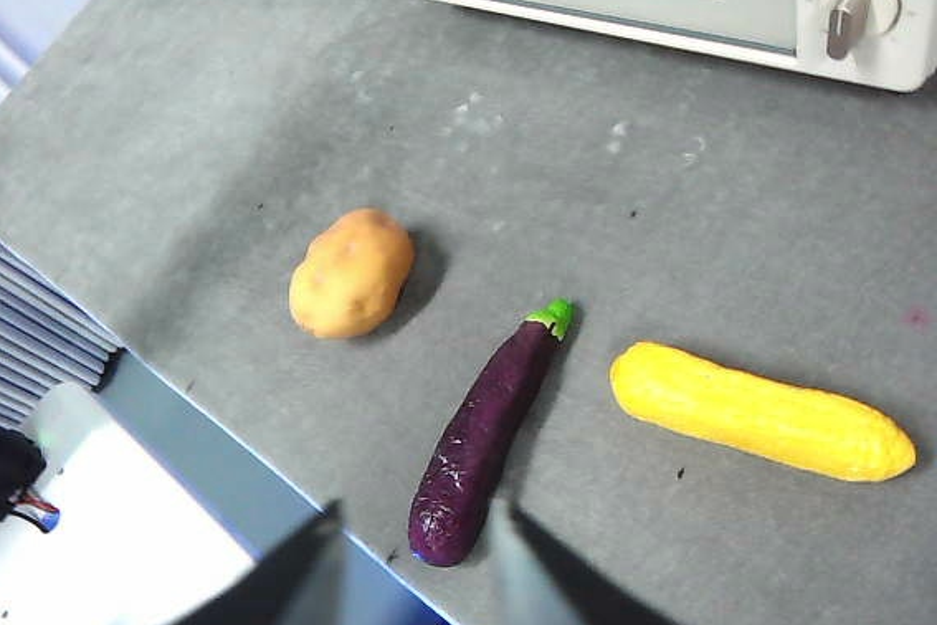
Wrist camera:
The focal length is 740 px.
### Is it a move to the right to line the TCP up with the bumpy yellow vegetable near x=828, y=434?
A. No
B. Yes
B. Yes

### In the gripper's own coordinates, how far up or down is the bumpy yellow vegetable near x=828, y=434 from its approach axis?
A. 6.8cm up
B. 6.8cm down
B. 6.8cm down

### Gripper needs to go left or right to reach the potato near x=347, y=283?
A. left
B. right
A. left

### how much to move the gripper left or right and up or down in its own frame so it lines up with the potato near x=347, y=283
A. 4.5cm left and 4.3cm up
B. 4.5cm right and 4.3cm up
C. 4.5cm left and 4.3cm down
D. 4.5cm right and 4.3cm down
C. 4.5cm left and 4.3cm down

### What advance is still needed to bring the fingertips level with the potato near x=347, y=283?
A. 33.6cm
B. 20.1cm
A. 33.6cm

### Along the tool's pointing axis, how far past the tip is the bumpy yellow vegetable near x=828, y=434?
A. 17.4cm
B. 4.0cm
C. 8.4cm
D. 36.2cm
A. 17.4cm

